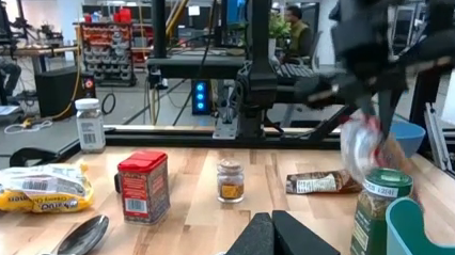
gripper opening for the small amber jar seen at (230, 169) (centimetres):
3.9
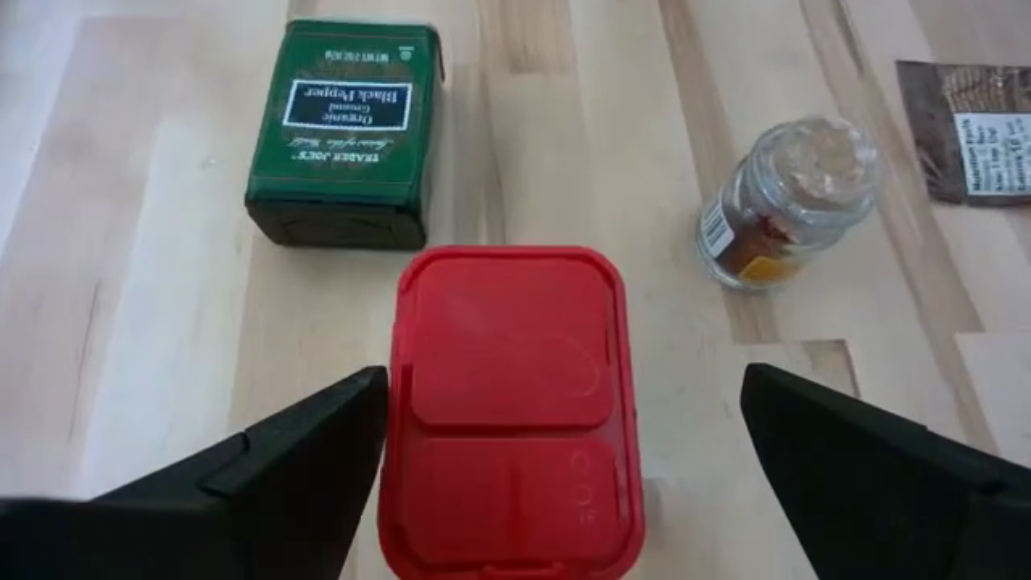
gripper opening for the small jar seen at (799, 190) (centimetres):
3.7
